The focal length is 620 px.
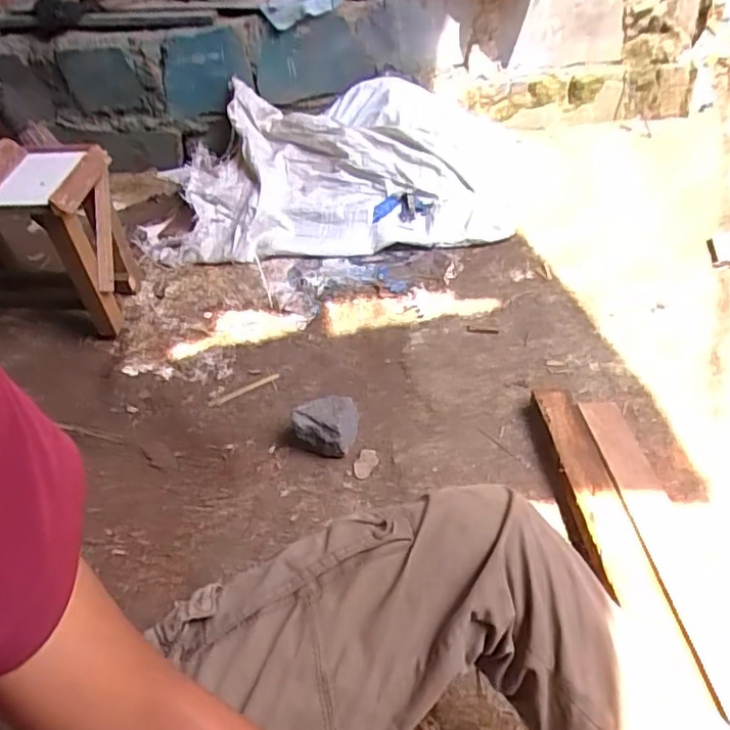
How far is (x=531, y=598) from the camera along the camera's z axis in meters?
0.49

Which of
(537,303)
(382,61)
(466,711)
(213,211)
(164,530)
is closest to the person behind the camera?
(466,711)

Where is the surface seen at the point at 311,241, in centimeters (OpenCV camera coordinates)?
(-12.1, -27.7, 140.7)

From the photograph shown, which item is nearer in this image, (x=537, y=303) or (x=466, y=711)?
(x=466, y=711)

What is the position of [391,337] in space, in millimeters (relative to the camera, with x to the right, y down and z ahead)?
(50, -51, 1183)

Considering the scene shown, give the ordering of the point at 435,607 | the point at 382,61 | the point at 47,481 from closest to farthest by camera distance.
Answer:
the point at 47,481, the point at 435,607, the point at 382,61

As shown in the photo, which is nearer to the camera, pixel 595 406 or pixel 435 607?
pixel 435 607

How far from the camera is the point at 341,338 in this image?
46.99 inches

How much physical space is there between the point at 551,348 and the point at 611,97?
93.8cm

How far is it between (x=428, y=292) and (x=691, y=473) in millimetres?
573

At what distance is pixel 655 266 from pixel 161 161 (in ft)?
4.02

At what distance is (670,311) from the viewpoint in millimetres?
1175

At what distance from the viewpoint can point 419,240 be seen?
137.9cm

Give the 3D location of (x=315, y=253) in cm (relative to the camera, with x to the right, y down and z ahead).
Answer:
(-11.3, -25.4, 141.7)

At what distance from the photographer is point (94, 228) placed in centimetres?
120.0

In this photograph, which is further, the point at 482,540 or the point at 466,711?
the point at 466,711

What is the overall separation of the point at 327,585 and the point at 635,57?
1.70 metres

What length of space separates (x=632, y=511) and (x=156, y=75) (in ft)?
4.76

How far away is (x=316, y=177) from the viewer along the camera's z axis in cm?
144.9

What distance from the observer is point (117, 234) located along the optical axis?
1290 millimetres

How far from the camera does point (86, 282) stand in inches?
45.64

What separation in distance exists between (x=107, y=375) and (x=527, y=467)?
0.79m

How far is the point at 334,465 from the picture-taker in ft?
3.29
